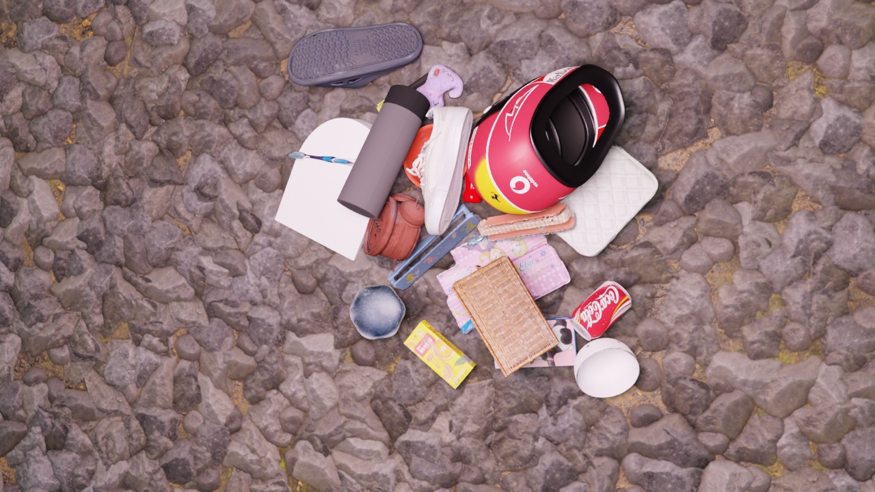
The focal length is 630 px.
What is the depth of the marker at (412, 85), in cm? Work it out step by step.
Edge pixels: (377, 108), (427, 77)
Real size across the line of sight ≈ 11.8 cm
Size in pixels = √((427 − 377)² + (108 − 77)²) = 59 px
Distance from the camera = focal length × real size ÷ size in pixels = 630 × 11.8 ÷ 59 = 126.0 cm
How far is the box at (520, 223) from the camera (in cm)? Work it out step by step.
Edge pixels: (479, 233), (574, 215)
Real size across the line of sight ≈ 17.7 cm
Size in pixels = √((574 − 479)² + (233 − 215)²) = 97 px
Distance from the camera = focal length × real size ÷ size in pixels = 630 × 17.7 ÷ 97 = 115.0 cm
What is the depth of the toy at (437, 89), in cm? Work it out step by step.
Edge pixels: (425, 97), (457, 74)
Real size across the line of sight ≈ 7.7 cm
Size in pixels = √((457 − 425)² + (97 − 74)²) = 39 px
Distance from the camera = focal length × real size ÷ size in pixels = 630 × 7.7 ÷ 39 = 124.4 cm
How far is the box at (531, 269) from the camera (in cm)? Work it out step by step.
Edge pixels: (446, 301), (555, 249)
Real size across the line of sight ≈ 23.0 cm
Size in pixels = √((555 − 446)² + (301 − 249)²) = 121 px
Distance from the camera = focal length × real size ÷ size in pixels = 630 × 23.0 ÷ 121 = 119.8 cm
